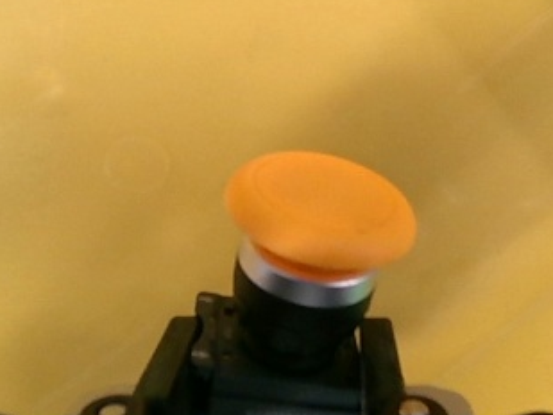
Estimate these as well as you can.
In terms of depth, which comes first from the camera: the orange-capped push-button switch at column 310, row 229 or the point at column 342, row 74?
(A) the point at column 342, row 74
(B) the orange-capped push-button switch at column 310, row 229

B

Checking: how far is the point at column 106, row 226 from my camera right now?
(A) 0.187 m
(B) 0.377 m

A

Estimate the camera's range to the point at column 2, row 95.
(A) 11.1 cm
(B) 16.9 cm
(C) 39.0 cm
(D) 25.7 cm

B

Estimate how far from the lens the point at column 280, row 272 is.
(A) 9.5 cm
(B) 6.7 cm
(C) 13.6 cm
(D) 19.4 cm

C

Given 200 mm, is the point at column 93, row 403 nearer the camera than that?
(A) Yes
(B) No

A

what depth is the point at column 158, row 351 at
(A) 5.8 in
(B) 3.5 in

A

